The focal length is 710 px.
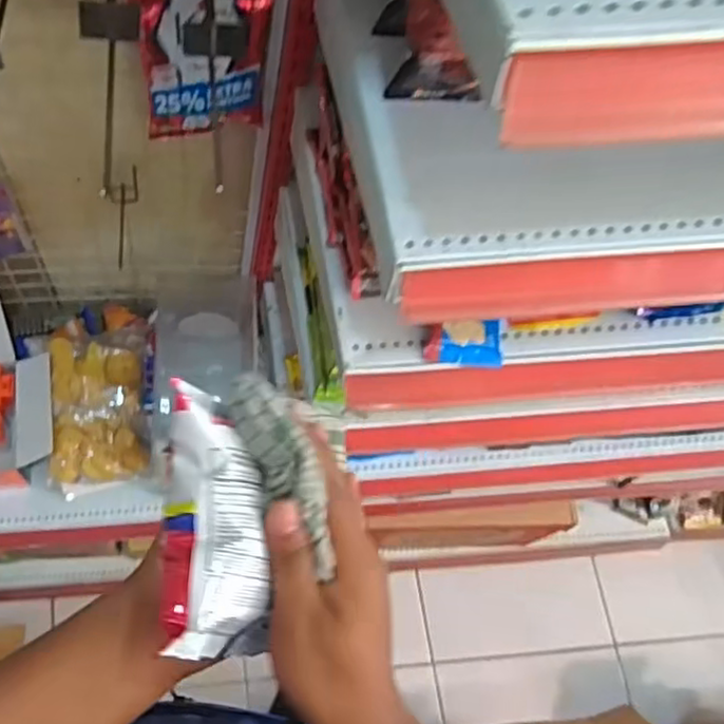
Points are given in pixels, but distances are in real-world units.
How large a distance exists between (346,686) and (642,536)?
1425mm

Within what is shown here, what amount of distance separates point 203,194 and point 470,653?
51.39 inches

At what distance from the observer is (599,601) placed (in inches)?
65.04

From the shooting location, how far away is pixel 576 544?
5.449 feet

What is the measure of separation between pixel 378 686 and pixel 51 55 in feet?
2.41

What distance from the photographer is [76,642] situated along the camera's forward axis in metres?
0.38

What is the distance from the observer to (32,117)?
0.82 m

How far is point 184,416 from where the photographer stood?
0.36 m

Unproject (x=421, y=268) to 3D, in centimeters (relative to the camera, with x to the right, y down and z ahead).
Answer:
(3.3, -6.0, 49.4)

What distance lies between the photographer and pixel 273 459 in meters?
0.37

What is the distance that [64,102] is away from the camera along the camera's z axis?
2.677 ft

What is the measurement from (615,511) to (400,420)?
950 mm

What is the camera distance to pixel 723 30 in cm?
35.6

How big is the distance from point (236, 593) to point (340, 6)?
49.4 cm

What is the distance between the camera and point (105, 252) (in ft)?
3.53

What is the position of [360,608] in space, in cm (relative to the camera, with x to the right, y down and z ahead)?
(-0.4, 12.8, 37.1)

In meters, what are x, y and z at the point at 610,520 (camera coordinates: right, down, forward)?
(0.495, 0.340, 1.628)
